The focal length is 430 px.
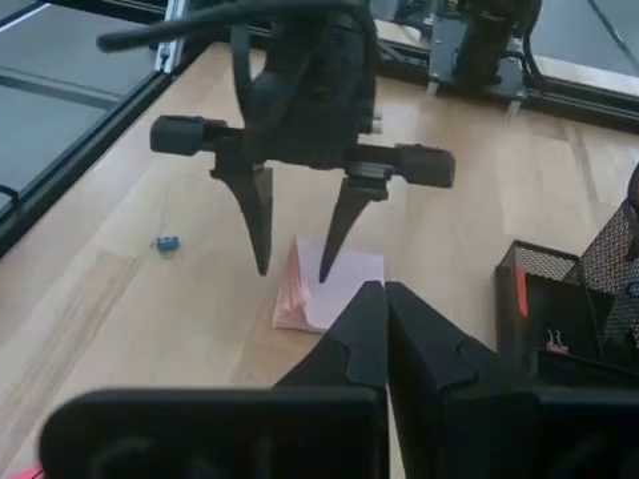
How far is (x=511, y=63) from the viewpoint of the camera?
1.858 ft

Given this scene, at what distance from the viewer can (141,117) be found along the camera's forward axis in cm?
44.8

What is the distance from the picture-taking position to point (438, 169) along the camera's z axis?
252 millimetres

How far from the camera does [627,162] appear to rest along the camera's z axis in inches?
19.33

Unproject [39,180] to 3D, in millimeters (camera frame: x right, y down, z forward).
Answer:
(-229, -48, 362)

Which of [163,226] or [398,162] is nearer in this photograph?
[398,162]

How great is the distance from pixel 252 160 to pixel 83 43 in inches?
94.13

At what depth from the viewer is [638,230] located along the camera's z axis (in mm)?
262

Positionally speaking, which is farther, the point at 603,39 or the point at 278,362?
the point at 603,39

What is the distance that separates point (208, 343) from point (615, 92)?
2.025ft

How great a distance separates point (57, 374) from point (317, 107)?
21.8 centimetres

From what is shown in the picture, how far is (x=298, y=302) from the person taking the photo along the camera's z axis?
0.293 m

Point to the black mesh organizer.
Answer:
(607,319)

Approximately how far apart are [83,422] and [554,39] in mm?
3465

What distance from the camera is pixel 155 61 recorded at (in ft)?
1.704

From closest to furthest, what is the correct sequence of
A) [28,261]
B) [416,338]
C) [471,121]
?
1. [416,338]
2. [28,261]
3. [471,121]

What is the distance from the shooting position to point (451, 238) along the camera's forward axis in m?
0.375

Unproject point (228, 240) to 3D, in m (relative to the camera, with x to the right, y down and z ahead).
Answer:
(-0.072, 0.001, 0.348)
